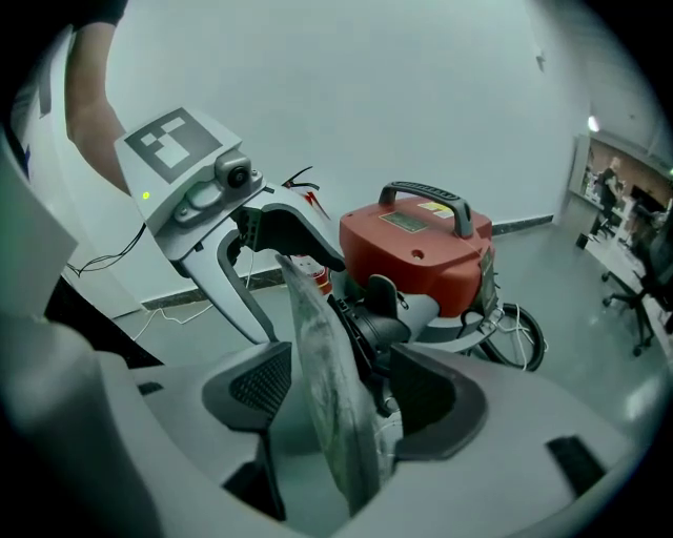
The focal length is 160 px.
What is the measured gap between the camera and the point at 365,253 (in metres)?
0.168

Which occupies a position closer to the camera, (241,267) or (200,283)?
(200,283)

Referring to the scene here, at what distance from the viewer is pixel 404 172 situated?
537 mm

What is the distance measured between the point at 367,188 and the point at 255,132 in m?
0.442

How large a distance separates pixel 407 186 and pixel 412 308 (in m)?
0.160

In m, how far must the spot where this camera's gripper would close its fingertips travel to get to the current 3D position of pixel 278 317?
0.585

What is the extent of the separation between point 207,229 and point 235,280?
42mm

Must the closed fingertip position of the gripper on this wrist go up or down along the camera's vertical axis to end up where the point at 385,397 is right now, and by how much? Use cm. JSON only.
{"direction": "down", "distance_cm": 25.2}

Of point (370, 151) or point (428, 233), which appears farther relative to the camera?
point (370, 151)

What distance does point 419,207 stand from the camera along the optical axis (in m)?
0.225

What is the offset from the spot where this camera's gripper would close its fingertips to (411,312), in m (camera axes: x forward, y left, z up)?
(0.036, -0.081, 0.008)

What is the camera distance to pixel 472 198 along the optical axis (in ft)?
2.059

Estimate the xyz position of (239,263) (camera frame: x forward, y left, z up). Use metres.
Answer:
(0.675, 0.457, 0.016)

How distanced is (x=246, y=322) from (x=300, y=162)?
55.1 centimetres

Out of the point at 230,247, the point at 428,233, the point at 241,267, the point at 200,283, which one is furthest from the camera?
the point at 241,267

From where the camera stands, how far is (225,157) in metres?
0.083

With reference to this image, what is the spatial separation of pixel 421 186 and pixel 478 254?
0.111m

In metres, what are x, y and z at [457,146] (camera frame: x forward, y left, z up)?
(0.472, -0.515, 0.510)

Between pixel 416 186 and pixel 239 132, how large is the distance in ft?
1.880

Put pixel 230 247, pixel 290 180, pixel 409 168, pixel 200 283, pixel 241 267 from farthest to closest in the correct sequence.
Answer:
pixel 241 267, pixel 409 168, pixel 290 180, pixel 230 247, pixel 200 283

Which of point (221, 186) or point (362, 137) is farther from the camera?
point (362, 137)

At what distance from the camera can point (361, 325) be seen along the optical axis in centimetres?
14.1

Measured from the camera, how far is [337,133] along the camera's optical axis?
433 millimetres

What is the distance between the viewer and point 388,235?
16.7 cm

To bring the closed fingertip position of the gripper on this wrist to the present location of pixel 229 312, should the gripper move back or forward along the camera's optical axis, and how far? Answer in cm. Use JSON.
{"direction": "back", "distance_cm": 1.9}

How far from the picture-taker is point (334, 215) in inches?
23.94

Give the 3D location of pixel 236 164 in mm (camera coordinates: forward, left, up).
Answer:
(87, 69, 70)
